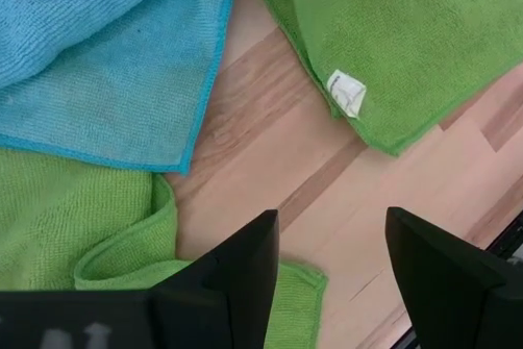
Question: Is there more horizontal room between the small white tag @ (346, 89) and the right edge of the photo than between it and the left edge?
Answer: no

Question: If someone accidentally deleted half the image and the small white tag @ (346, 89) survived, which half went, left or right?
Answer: left

